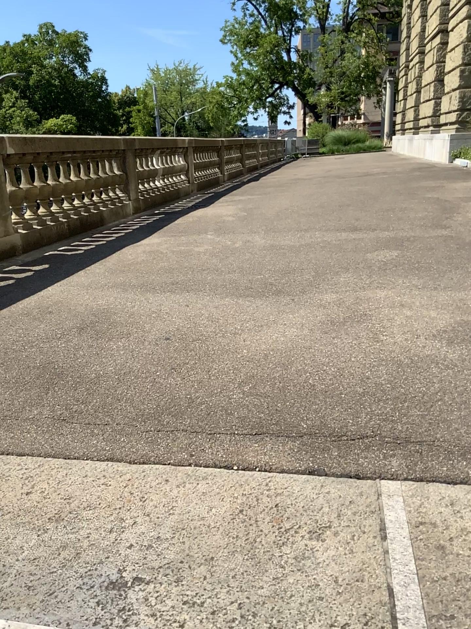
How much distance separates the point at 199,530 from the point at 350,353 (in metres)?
1.25

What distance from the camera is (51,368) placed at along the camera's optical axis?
2338 millimetres

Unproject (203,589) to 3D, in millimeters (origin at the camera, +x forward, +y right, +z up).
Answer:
(1129, -67, -610)

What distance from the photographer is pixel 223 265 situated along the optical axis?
163 inches

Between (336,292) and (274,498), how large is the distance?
6.61 ft

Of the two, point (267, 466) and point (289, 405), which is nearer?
point (267, 466)

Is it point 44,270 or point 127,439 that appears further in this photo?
point 44,270

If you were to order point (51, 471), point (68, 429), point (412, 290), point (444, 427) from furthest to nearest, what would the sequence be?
point (412, 290) → point (68, 429) → point (444, 427) → point (51, 471)

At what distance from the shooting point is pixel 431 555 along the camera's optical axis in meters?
1.18

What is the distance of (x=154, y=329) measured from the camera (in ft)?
9.13

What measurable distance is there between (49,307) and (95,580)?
2.36m

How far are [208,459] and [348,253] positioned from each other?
301 centimetres

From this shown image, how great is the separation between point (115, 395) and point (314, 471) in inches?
35.2

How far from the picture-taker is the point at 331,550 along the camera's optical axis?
47.8 inches

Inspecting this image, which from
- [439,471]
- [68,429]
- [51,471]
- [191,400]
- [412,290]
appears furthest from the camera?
[412,290]

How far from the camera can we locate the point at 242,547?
1238mm

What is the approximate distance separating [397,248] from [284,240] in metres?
1.08

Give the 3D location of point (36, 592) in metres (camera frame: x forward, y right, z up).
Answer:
(1.14, -0.43, -0.62)

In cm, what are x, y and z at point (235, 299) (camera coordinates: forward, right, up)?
(321, 1, 5)

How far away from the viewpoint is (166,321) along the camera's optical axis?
289 centimetres

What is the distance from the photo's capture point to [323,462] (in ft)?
5.03

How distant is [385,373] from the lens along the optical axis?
6.93 feet

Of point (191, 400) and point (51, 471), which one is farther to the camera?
point (191, 400)
